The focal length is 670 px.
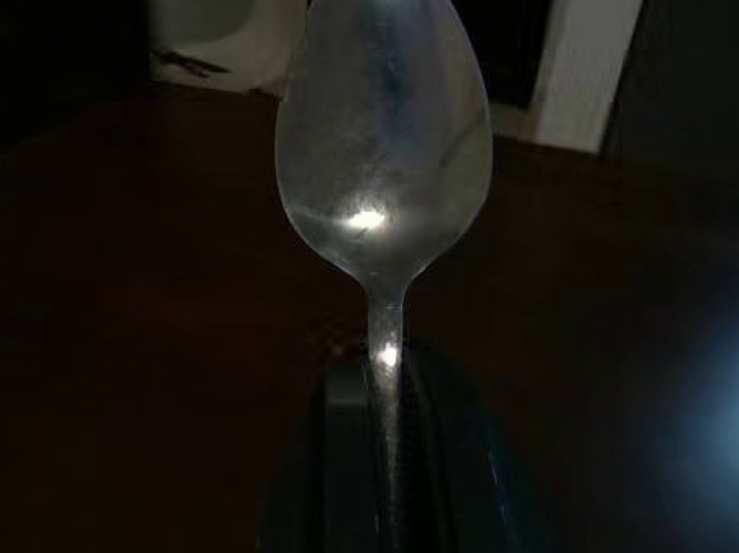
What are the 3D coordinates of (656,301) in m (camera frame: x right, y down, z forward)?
(0.144, 0.012, 0.352)

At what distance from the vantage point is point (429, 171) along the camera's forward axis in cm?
12.0

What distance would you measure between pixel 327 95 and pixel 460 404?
6.2cm

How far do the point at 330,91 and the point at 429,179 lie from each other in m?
0.02

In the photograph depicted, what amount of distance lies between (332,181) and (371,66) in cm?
2.1

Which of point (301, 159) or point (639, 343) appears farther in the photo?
point (639, 343)

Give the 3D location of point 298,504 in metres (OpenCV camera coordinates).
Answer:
(-0.008, 0.026, 0.077)

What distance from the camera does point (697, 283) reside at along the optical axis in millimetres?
365

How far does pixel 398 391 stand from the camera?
100 mm

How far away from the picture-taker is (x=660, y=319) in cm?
33.9

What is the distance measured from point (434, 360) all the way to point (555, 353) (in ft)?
0.75

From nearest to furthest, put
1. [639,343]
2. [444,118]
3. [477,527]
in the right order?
[477,527] → [444,118] → [639,343]

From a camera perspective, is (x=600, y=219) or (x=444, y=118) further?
(x=600, y=219)

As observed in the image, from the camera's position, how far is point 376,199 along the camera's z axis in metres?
0.12

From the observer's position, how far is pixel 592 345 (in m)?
0.32

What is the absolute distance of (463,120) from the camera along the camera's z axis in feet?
0.40

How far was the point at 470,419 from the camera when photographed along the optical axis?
0.279 feet

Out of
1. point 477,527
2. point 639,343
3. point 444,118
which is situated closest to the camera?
point 477,527

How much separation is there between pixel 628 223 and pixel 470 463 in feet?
1.22

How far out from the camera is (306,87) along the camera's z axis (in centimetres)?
12.3

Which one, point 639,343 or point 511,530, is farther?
point 639,343

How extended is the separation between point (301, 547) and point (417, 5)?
9.1 cm

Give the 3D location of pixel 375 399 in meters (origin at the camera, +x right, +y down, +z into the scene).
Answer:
(0.001, 0.018, 0.096)
